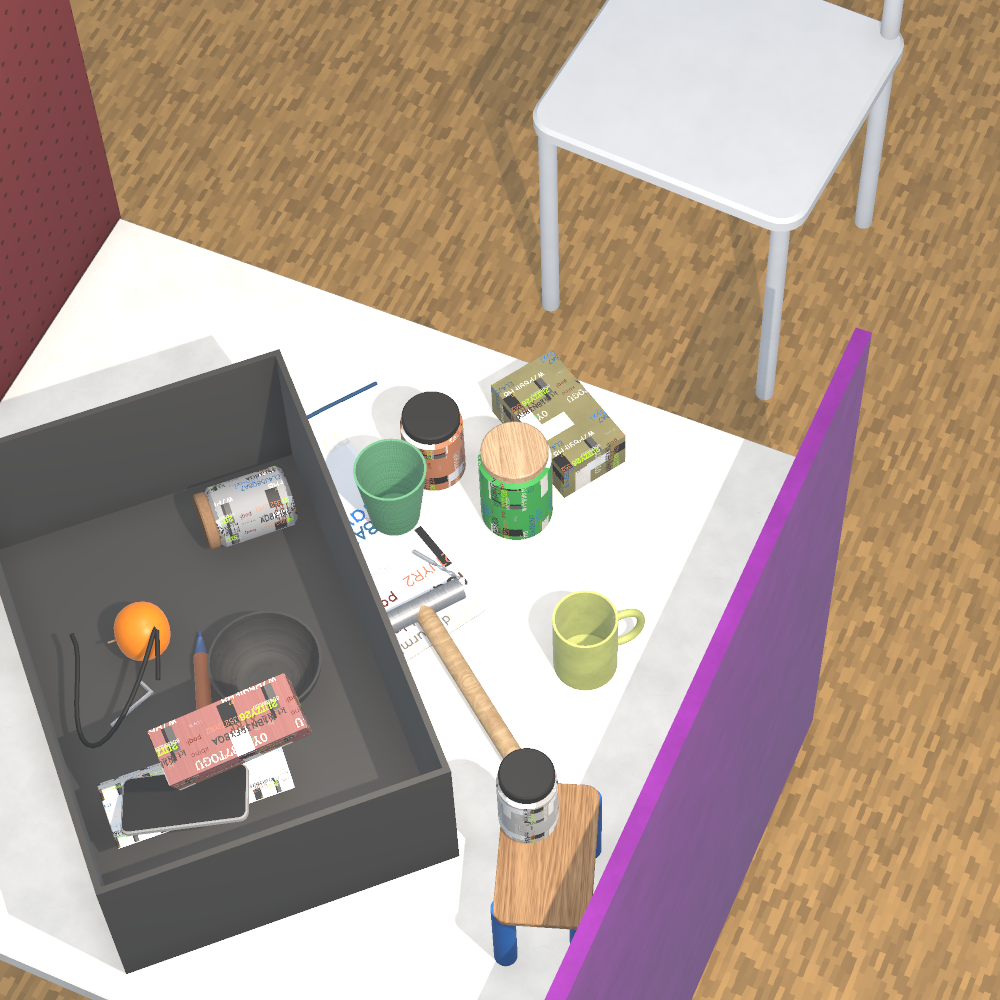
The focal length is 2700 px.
What's the depth of the spot at (612, 630) in this frame?
Answer: 3.20 m
what is distance between the mug at (589, 638) and the phone at (184, 805)
Answer: 0.54 m
What's the distance from my viewpoint to the box at (229, 732)?
Answer: 2.93 m
How far back from the lens is the spot at (285, 766)?
Answer: 3.10 m
Quick one: how much further out is the spot at (878, 888) than the phone at (184, 805)?
Answer: 0.79 m
how far is it the spot at (612, 630) to the box at (229, 732)
Answer: 0.52 m
I'd like to know the distance between the spot at (516, 659) and the jar at (436, 437).
Answer: 0.29 m
